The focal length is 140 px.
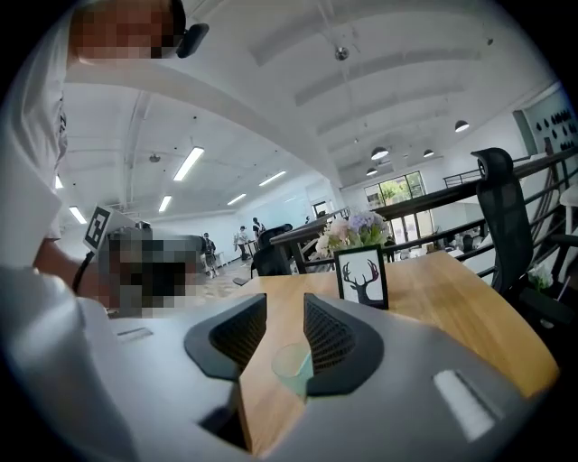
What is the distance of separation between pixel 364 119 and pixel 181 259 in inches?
211.26

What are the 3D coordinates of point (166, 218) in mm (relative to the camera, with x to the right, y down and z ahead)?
(-5046, -395, 4514)

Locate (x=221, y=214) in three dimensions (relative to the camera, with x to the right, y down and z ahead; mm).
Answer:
(-3223, -677, 6150)

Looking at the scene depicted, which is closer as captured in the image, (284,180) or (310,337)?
(310,337)

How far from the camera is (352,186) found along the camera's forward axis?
687.2 centimetres

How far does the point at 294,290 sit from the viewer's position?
653 millimetres

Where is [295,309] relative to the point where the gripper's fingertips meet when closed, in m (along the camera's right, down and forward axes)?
(0.035, 0.267, 0.386)

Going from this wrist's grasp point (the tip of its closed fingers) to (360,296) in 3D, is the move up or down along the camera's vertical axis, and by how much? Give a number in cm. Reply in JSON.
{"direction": "down", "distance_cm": 15.9}

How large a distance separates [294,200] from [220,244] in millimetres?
3954

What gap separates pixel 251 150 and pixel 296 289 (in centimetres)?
460.5

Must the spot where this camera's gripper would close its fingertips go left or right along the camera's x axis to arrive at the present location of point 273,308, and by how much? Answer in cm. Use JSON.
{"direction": "left", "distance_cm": 6.0}

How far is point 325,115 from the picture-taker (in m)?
3.140

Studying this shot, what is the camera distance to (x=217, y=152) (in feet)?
11.349

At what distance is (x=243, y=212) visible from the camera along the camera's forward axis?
627.1 centimetres

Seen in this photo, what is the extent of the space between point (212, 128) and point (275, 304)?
12.453 ft

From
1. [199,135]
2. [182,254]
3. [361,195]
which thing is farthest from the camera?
[361,195]

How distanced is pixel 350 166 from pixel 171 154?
7425mm

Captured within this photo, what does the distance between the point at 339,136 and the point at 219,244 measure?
6.684 m

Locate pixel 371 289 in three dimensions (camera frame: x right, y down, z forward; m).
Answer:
(0.249, 0.183, 0.352)

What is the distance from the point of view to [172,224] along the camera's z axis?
4.685 m

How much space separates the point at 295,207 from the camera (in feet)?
18.576

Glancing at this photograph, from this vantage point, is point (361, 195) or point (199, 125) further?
point (361, 195)

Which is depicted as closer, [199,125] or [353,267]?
[353,267]

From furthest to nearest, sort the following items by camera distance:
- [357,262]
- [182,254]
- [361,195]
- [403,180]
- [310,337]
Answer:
[361,195], [403,180], [357,262], [182,254], [310,337]

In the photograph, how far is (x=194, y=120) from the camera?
2094mm

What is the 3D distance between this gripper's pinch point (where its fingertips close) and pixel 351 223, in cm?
32.7

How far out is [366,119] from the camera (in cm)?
331.4
